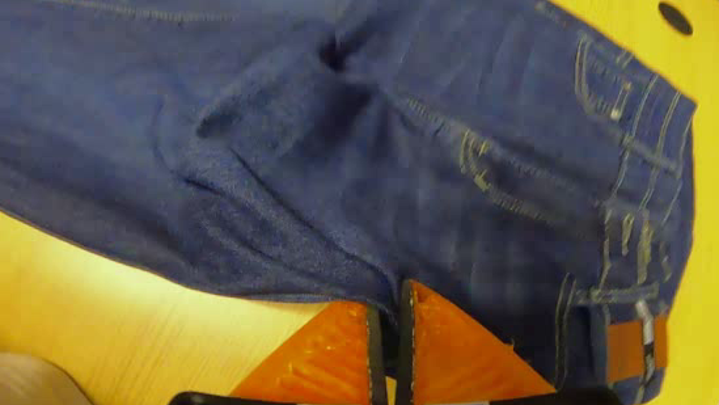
### Give me the direct distance from pixel <572, 131> to the waist near <638, 210>. Give it in cm. Number only.
8.1

### Need depth of the waist near <638, 210> from the camera. Give it in cm. Number only.
24.5

### How far off is pixel <572, 131> from whoever took this picture, in cm? Number only.
26.1

### the depth at pixel <533, 133>, in cm? Number only.
25.9

### What is the direct line distance between pixel <514, 178> and pixel <131, 375>, in cm? Number only.
26.9

